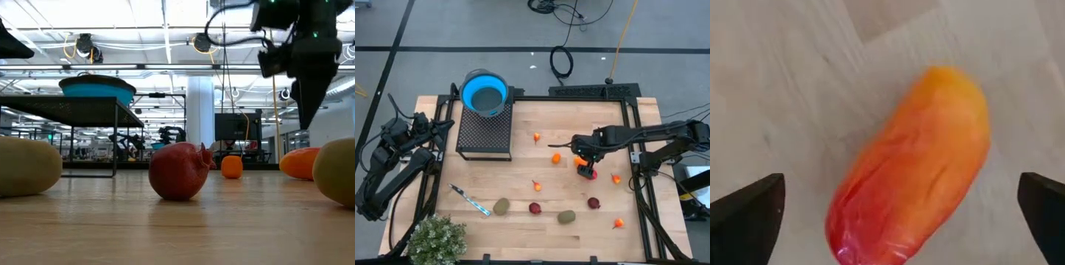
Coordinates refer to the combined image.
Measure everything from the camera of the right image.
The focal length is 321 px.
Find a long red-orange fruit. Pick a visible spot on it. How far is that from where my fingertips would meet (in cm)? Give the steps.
Where the fingertips would meet: pixel (901, 185), depth ≈ 10.9 cm
Long red-orange fruit: pixel (911, 171), depth ≈ 14.5 cm
Forward = object depth − fingertip depth = 14.5 − 10.9 = 3.6 cm
Right of the fingertips ≈ 0.8 cm
Down from the fingertips ≈ 0.0 cm
Total distance = √(forward² + right² + down²) = √(3.6² + 0.8² + 0.0²) = 3.7 cm
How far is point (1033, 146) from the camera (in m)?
0.188
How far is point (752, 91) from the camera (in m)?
0.197
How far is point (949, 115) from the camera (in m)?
0.142
